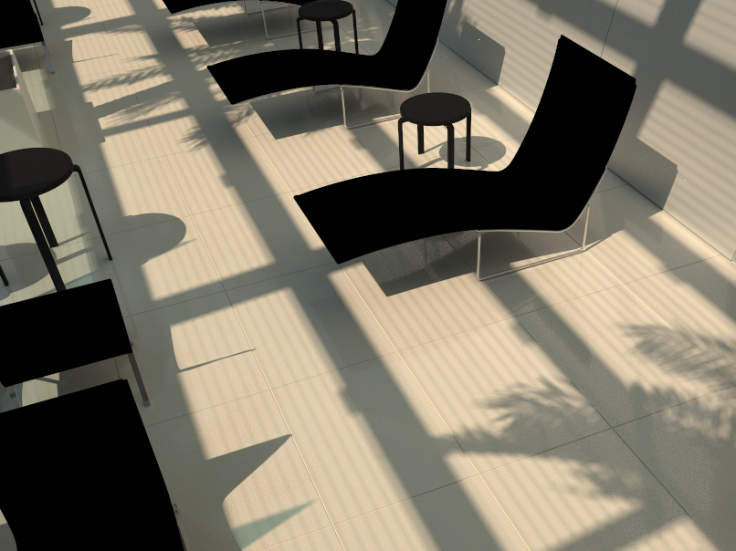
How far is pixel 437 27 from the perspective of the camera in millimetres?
7503

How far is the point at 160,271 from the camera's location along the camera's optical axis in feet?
19.4

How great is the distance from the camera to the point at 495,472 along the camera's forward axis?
13.4ft

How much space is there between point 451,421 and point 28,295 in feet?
10.6

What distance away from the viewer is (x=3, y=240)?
21.1 ft

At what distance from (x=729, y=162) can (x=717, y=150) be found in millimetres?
145

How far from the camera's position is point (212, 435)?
446 centimetres

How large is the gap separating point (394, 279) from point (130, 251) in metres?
2.03

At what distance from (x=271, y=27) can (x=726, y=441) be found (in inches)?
298

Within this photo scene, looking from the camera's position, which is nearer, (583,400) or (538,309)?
(583,400)

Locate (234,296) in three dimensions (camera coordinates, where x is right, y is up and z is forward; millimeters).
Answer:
(-916, -148, 5592)

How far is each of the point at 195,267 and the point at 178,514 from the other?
232 centimetres

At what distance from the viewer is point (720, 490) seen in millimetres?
3853

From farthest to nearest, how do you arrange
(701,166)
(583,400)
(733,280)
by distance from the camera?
1. (701,166)
2. (733,280)
3. (583,400)

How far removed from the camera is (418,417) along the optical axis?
4.46 metres

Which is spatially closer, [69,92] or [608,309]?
[608,309]

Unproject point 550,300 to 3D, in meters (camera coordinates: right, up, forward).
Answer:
(1.20, -0.16, 5.30)

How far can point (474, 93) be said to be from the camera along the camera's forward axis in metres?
8.14

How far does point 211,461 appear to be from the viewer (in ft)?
14.1

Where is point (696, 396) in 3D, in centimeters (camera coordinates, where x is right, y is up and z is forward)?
(187, -67, 444)

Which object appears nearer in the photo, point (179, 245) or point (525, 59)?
point (179, 245)

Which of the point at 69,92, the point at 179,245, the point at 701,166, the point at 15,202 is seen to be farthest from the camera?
the point at 69,92

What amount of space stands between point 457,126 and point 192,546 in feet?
16.0
